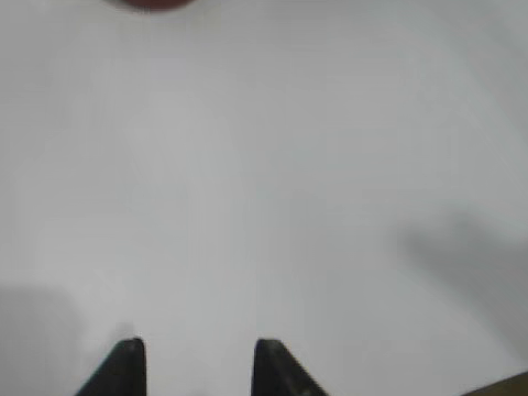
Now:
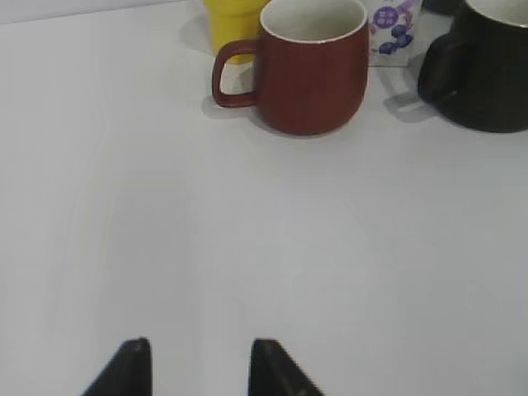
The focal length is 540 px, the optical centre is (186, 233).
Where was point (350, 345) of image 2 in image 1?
[236, 245]
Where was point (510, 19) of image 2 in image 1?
out of view
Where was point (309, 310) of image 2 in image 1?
[193, 216]
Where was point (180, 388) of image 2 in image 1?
[79, 322]
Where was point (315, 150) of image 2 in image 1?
[176, 25]
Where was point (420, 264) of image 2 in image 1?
[294, 146]
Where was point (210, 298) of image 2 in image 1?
[92, 221]
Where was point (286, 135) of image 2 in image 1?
[143, 10]
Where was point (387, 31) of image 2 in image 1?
out of view
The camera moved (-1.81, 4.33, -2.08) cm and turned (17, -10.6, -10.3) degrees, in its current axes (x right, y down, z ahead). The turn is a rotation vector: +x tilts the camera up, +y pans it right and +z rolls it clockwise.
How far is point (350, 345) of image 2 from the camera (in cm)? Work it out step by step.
In image 1: (236, 245)
Lens distortion: small
Corrected for the turn = (236, 245) rotated by (-17, 10.6, 10.3) degrees = (327, 434)
Disparity in y = 434 - 345 = 89 px
Pixels from centre = 434 - 233 = 201 px
Depth = (focal length * move down - pixels from centre * move ahead) / disparity = (540 * 4.33 - 201 * (-2.08)) / 89 = (2338.2 - (-418.08)) / 89 = 2756.28 / 89 = 31.0 cm
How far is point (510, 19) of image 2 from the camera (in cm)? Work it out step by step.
In image 1: out of view, so can't triangulate
Depth ≈ 41.7 cm
